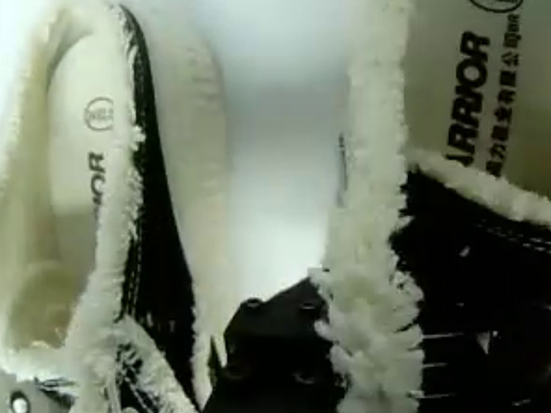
Need depth of the shoe at (x=531, y=136) from the camera. About 3.3 inches
What's the camera depth reading for point (x=516, y=110)? About 3.3 inches
Depth of point (x=268, y=220) from the viewer? About 5.8 inches
For this image, determine the depth of point (x=162, y=21). About 5.6 inches
point (x=477, y=15) or point (x=215, y=8) nearer to camera Point (x=477, y=15)
please estimate depth for point (x=36, y=112) About 5.5 inches
Measure the straight-line distance from point (x=268, y=220) to the shoe at (x=531, y=136). About 3.7 inches
